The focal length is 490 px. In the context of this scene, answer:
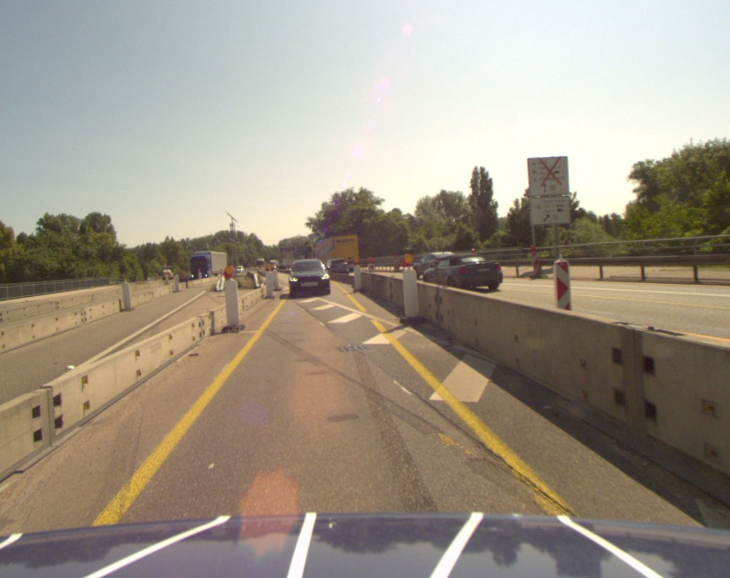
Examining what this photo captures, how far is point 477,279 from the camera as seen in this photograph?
16.7 meters

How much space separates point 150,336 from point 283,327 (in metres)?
3.33

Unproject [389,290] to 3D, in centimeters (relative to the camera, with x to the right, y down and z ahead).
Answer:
(66, 2, 1618)

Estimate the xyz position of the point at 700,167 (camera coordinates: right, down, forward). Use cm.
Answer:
(4193, -1553, 6726)

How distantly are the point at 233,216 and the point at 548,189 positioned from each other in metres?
27.2

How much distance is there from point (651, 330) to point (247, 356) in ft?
24.6

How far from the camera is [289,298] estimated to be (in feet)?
74.9

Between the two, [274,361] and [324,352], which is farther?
[324,352]

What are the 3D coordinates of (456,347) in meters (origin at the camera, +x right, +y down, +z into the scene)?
(1.49, 0.99, 8.74)

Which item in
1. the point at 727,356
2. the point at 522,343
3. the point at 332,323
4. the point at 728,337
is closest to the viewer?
the point at 522,343

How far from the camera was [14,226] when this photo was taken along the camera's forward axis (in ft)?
192

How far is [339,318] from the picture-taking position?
1463cm

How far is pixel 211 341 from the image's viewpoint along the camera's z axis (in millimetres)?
10623

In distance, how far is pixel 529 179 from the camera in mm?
28672

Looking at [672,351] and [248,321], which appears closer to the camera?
[672,351]

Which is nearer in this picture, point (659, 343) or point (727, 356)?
point (727, 356)

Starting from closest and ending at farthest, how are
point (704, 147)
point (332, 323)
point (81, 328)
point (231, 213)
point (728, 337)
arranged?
point (728, 337), point (332, 323), point (81, 328), point (231, 213), point (704, 147)

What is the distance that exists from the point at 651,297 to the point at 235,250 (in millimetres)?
36224

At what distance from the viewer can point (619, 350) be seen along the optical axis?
8.33 m

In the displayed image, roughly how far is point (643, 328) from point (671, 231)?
18.5m

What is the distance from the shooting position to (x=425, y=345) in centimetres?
970

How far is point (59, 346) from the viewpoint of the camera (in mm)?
11289

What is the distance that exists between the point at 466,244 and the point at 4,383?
67301 mm
